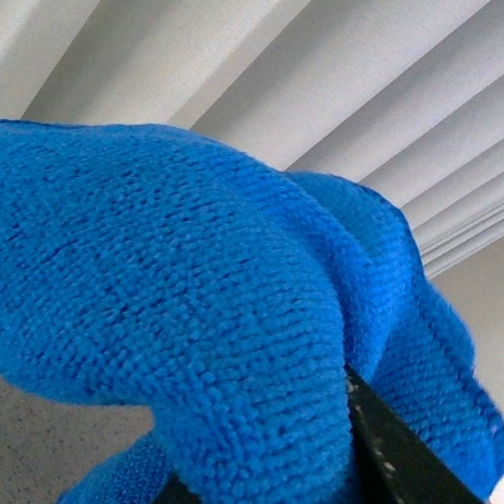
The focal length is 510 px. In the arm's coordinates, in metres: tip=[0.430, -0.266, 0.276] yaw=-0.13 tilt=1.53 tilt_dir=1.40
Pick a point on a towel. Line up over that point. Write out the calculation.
Towel: at (119, 265)
Spot straight below the gripper: (285, 382)
Offset right in the picture ~ -0.041 m
Offset up in the picture ~ -0.008 m, after correcting for the viewing angle (in raw pixels, the point is above the landing spot)
Picture right, in the arm's axes = (cos(yaw), sin(yaw)) = (cos(-0.13), sin(-0.13)) = (0.992, -0.130)
Picture up, in the arm's axes = (-sin(yaw), cos(yaw)) = (0.130, 0.992)
Move = offset right * picture right + offset up * picture up = -0.041 * (0.992, -0.130) + (-0.008) * (0.130, 0.992) = (-0.042, -0.003) m
Target = tip + move = (0.430, -0.266) + (-0.042, -0.003) = (0.388, -0.269) m
Length of the move = sqrt((-0.042)**2 + (-0.003)**2) = 0.042 m
Lined up before moving (within 0.02 m)? 0.042 >= 0.02, so no
